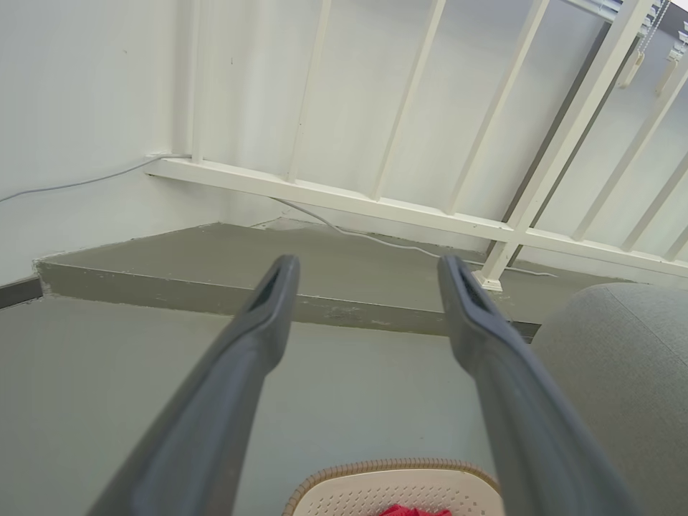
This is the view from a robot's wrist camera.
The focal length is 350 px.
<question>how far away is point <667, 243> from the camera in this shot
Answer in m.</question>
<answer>0.981m</answer>
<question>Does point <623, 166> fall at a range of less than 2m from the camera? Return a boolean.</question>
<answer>true</answer>
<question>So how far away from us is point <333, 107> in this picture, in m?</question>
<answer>0.865m</answer>
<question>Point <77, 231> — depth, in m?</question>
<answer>0.632m</answer>
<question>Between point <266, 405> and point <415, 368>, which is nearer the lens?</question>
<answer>point <266, 405></answer>
